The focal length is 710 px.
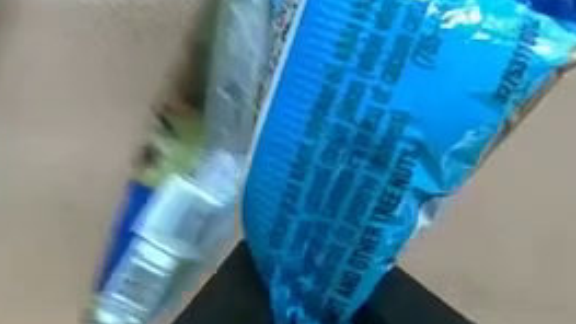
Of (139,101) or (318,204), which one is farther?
(139,101)

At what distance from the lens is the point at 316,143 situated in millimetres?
80

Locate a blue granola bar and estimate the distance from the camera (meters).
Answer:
[415, 55], 0.076 meters

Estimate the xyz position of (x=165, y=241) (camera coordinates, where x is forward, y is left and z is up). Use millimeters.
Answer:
(190, 33, -21)

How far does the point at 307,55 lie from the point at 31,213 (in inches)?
6.21

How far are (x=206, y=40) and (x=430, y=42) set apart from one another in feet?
0.385

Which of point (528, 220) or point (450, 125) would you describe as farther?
point (528, 220)

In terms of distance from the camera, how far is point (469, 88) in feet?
0.250

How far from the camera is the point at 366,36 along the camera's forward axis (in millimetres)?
77

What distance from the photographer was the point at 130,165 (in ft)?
0.685

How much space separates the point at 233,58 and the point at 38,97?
6.6cm

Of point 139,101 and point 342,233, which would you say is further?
point 139,101

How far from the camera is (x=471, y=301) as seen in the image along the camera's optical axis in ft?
0.736

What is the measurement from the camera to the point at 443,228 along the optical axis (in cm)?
21.8

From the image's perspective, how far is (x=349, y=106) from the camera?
0.079 meters

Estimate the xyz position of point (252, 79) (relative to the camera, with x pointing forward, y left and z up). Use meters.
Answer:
(0.177, 0.009, 0.020)

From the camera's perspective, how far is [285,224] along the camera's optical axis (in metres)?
0.083

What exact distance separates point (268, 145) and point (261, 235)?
0.036 feet
